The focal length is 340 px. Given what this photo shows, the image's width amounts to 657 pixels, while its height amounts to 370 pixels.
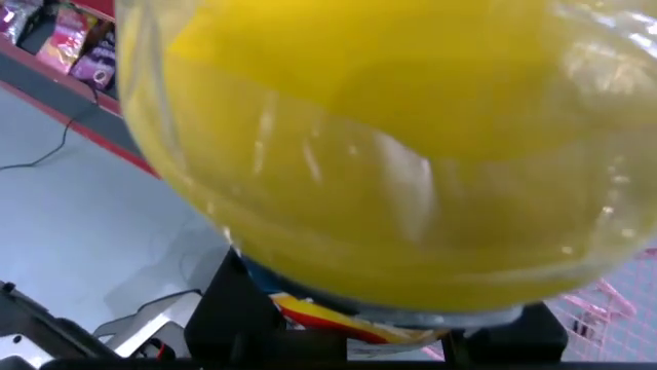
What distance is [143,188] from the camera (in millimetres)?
1253

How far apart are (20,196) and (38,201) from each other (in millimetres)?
81

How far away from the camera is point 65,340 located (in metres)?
0.369

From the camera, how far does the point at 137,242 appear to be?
3.944 feet

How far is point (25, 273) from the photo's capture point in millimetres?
1190

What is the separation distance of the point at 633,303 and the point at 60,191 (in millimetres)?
2006

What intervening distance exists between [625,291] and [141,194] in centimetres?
165.1

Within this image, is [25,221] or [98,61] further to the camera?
[25,221]

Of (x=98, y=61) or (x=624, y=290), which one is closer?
(x=98, y=61)

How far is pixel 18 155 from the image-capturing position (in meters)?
1.333

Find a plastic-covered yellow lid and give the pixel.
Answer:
(390, 134)

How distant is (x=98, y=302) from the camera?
3.756 feet

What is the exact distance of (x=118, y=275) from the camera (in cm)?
117.0

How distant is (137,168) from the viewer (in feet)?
4.191

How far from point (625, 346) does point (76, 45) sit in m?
1.723

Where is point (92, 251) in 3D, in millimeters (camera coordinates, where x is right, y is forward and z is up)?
(-837, 1206, -238)

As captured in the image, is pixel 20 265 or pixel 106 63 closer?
pixel 106 63

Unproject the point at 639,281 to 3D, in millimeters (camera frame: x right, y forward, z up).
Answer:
(976, 1061, -301)
